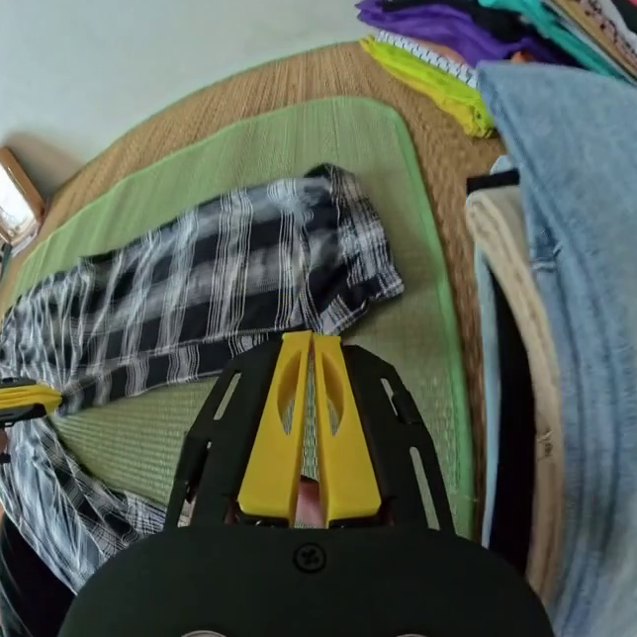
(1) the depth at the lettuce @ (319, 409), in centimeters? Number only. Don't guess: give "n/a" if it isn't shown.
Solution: n/a
